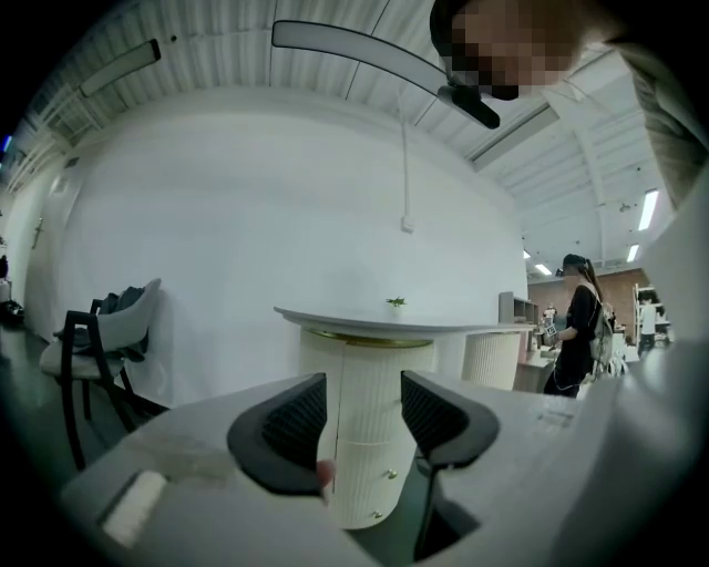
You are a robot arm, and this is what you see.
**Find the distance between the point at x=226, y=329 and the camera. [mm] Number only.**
632

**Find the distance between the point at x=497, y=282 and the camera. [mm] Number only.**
1291

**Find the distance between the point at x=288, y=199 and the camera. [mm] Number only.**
775

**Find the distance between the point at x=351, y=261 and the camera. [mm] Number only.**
850

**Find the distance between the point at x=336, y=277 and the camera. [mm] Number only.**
815

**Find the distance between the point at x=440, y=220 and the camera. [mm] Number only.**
1103

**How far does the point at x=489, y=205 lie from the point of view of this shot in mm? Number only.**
1414

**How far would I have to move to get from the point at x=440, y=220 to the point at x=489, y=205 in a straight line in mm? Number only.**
938

